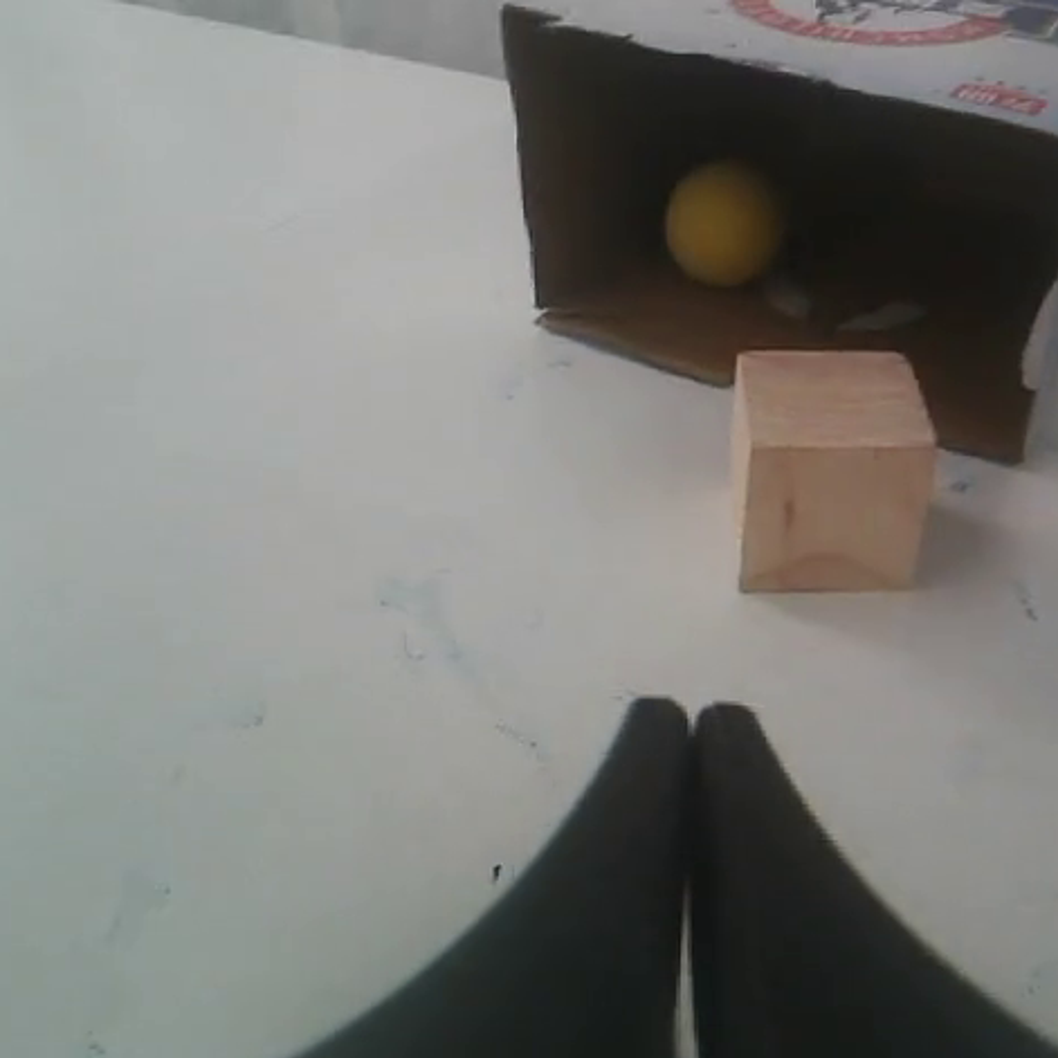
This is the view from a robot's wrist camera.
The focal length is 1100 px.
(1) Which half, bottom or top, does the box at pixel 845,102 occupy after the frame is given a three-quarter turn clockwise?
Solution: Top
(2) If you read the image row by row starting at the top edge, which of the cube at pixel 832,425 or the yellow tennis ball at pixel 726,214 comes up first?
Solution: The yellow tennis ball
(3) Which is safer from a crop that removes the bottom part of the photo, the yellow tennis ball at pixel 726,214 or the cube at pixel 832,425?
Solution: The yellow tennis ball
